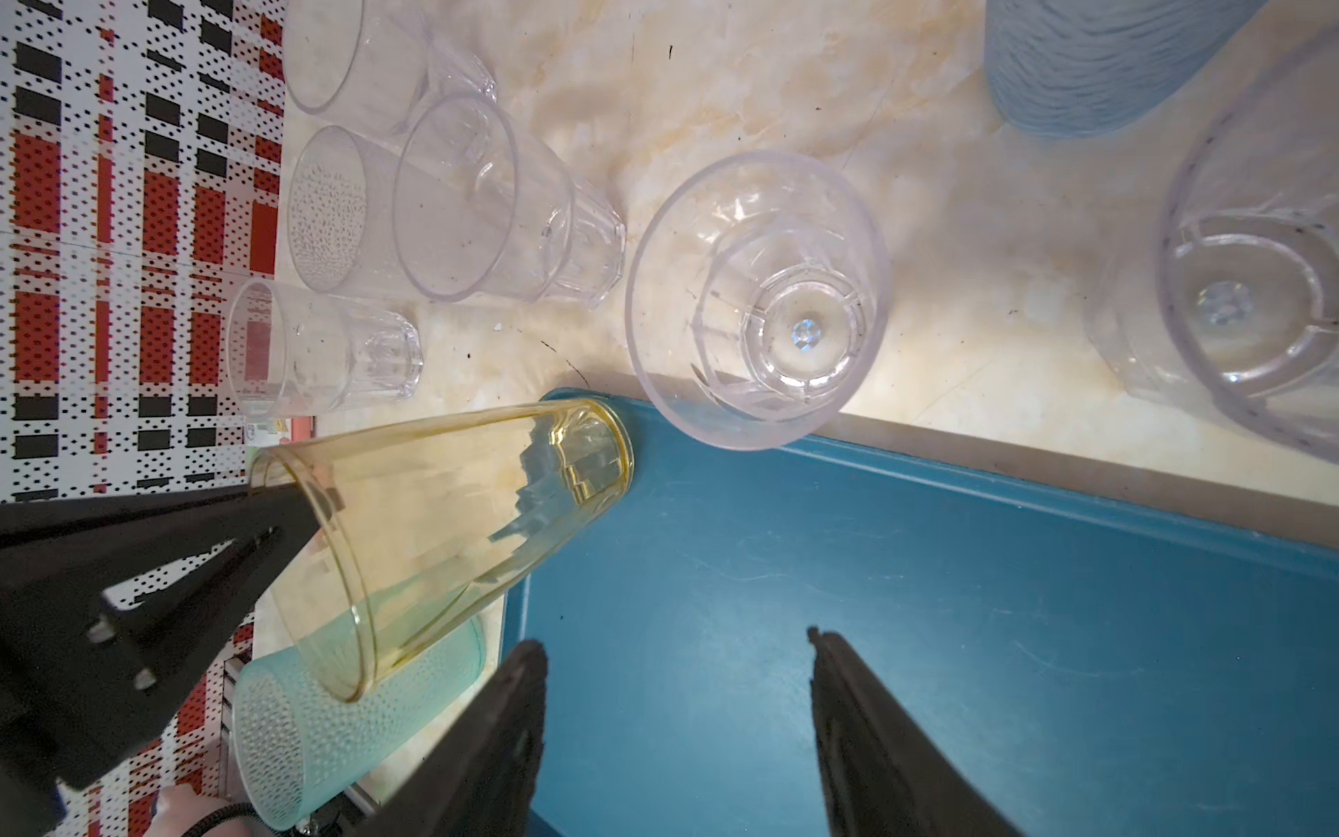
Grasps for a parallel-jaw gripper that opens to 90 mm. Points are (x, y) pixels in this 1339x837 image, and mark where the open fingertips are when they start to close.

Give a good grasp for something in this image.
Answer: [[732, 476], [756, 362]]

